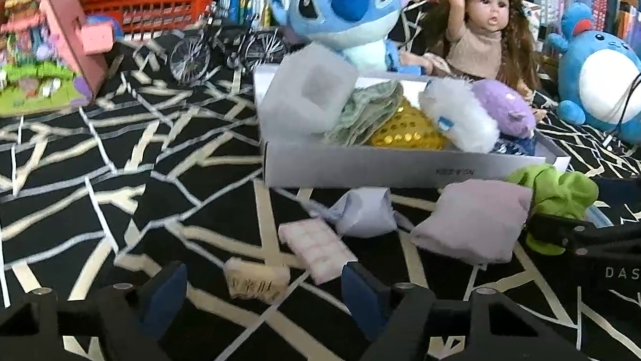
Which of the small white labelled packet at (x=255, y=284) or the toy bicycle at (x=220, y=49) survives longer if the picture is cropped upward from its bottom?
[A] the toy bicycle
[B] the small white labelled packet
A
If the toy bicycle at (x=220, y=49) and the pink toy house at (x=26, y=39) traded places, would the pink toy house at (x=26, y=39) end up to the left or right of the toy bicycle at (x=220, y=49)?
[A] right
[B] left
A
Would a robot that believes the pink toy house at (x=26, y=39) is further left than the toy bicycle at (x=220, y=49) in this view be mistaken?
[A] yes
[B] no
B
